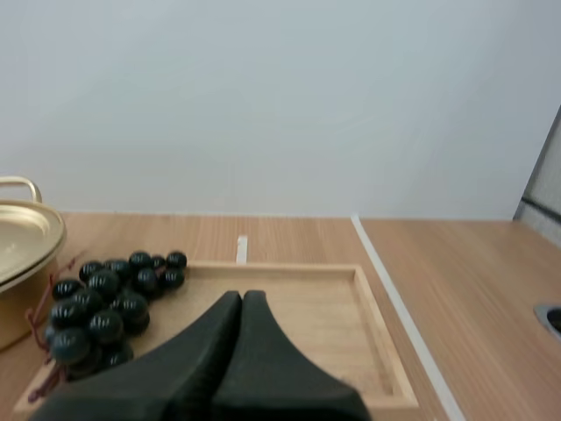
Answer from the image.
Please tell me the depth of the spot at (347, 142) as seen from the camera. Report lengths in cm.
46.1 centimetres
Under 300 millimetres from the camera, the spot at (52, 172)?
nope
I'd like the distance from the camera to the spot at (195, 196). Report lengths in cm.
48.6 centimetres
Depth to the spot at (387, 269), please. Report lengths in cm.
40.2 centimetres
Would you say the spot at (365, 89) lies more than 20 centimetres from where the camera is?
yep
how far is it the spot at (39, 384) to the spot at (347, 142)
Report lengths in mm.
403 millimetres
